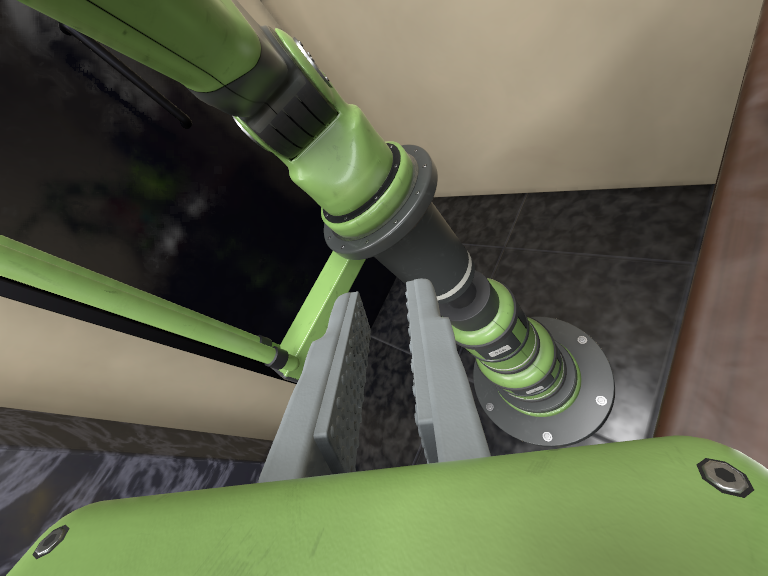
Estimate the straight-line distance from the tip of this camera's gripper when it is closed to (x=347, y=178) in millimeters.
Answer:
200

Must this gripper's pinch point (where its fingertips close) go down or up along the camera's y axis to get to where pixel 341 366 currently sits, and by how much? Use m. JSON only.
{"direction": "down", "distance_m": 0.022}

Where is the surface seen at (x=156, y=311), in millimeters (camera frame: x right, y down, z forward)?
(-187, 19, 244)

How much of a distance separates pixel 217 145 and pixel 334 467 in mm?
1137

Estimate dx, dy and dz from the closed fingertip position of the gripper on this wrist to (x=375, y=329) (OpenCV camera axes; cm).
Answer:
(-4.7, 21.7, 141.6)

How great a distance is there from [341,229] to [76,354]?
1137 mm

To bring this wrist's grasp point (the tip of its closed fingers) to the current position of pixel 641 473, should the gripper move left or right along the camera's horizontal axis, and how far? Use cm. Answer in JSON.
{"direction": "right", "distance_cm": 3.0}

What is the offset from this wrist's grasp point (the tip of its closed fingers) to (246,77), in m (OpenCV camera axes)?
(-0.090, -0.136, 0.043)

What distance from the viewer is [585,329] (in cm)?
99.9

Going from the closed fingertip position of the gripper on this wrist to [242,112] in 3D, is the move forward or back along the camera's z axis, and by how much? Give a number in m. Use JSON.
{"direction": "forward", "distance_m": 0.073}

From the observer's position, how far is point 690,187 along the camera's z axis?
39.78 inches

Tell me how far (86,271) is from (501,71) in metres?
1.17

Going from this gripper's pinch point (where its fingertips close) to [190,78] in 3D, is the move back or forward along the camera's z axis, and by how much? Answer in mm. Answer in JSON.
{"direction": "forward", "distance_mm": 24}

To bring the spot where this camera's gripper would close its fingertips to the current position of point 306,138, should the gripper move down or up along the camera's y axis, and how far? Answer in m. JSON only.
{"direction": "up", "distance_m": 0.146}

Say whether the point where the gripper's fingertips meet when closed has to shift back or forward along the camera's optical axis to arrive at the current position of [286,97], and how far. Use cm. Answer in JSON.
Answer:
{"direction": "forward", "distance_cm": 10.2}

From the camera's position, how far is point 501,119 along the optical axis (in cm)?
110.7

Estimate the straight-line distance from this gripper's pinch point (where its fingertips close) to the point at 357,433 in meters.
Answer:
0.07

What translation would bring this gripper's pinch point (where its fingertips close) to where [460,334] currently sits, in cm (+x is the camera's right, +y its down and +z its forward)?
(15.2, 9.2, 45.1)

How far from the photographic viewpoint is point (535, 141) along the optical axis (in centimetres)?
112.5

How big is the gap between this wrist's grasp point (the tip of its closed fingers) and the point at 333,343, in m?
0.06
